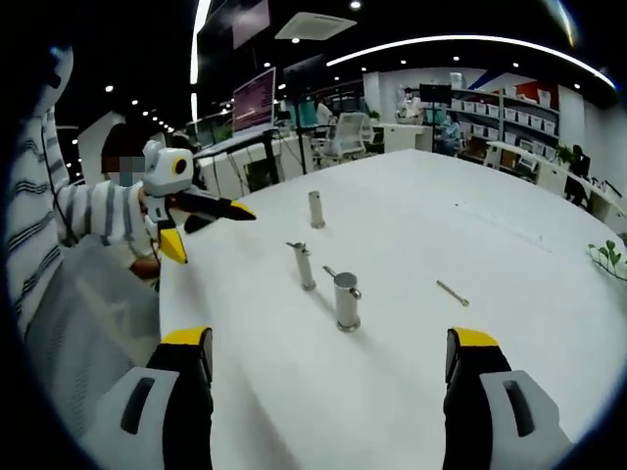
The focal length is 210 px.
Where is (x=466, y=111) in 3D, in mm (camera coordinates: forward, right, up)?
(3192, 3268, 2932)

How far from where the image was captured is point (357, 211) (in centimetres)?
41.3

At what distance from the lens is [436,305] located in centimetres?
20.1

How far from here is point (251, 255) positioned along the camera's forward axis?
0.328 metres

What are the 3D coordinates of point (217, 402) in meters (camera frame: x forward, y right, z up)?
(0.130, -0.099, -0.152)

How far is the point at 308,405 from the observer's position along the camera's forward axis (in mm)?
132

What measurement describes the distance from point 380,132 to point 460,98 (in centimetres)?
254.3

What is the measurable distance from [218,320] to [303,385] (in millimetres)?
132

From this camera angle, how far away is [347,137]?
7.513 feet

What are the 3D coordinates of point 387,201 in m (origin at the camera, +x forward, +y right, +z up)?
(0.440, 0.142, 0.086)

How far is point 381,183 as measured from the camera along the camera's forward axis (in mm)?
543

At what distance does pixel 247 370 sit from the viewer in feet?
0.536

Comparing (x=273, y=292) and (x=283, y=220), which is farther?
(x=283, y=220)

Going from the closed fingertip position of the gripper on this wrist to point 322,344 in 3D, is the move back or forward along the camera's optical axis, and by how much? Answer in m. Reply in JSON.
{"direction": "forward", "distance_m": 0.060}

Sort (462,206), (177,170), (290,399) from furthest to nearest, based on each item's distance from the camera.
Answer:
(462,206) → (177,170) → (290,399)

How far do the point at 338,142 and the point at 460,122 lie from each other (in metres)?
3.564

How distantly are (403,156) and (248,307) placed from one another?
889 mm

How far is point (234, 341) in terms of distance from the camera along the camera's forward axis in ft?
0.633

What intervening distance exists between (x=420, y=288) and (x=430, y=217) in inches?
7.49

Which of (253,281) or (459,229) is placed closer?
(253,281)

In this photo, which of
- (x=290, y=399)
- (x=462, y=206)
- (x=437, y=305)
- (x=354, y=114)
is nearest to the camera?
(x=290, y=399)

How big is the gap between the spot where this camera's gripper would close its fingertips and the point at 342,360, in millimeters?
66

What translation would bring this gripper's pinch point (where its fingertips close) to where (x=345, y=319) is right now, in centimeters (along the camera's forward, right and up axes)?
(6.3, 1.7, -1.4)

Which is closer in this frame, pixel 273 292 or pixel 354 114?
pixel 273 292

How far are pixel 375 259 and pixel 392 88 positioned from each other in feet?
19.929

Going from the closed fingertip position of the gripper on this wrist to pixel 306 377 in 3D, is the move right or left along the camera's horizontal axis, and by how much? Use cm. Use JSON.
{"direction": "left", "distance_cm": 1.9}

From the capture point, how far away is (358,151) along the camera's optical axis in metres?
2.392
